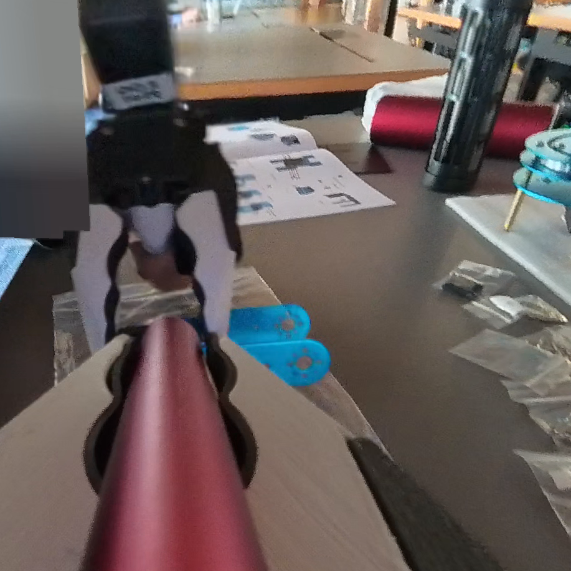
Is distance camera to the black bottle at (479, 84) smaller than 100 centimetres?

yep

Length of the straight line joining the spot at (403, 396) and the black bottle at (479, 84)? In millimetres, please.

Around 387 millimetres.

